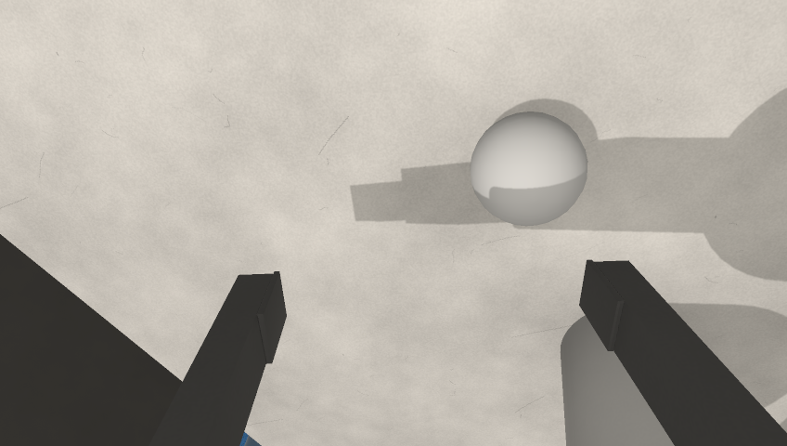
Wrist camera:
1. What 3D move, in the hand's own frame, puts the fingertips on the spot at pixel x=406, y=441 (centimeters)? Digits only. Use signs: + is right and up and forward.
[-0.3, -14.9, 7.3]
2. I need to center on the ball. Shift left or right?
right
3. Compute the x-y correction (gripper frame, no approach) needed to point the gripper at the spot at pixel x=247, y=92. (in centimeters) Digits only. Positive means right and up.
[-5.8, 4.3]
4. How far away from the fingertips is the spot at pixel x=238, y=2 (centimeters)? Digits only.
10.2
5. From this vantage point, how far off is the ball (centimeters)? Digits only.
12.6
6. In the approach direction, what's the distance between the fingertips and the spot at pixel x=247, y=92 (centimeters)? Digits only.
5.2
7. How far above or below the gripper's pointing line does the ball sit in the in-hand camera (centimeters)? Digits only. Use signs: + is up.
3.0
